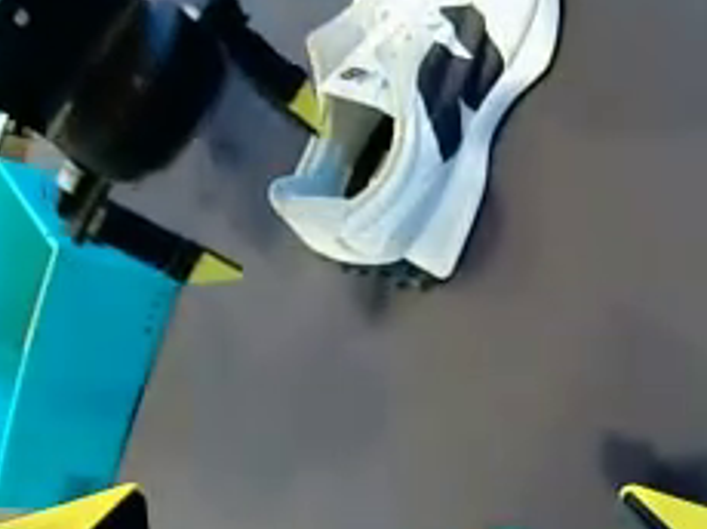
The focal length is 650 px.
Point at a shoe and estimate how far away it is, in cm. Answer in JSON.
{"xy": [447, 35], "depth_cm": 37.2}
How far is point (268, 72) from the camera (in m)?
0.33
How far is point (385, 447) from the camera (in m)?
0.43
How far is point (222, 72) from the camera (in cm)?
22.6
